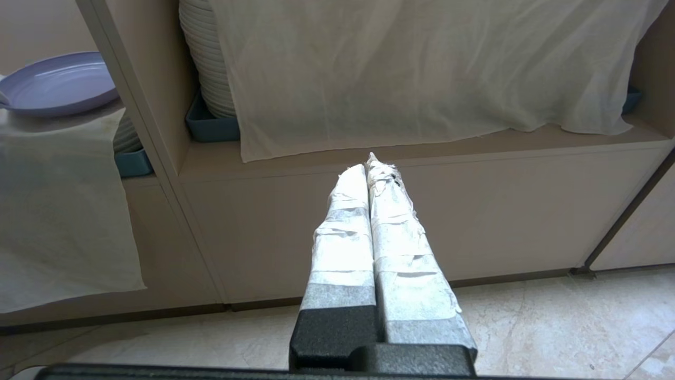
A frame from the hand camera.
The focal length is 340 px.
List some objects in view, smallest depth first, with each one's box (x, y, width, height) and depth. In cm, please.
1. white plate stack: [179, 0, 57, 118]; 45.9 cm
2. white plate stack: [113, 113, 29, 41]; 47.3 cm
3. blue tray: [114, 148, 39, 30]; 47.9 cm
4. white cloth: [211, 0, 456, 162]; 50.0 cm
5. white cloth: [0, 102, 145, 210]; 50.6 cm
6. blue tray: [185, 91, 55, 51]; 53.4 cm
7. purple plate: [0, 51, 119, 66]; 55.1 cm
8. blue tray: [622, 86, 20, 29]; 57.3 cm

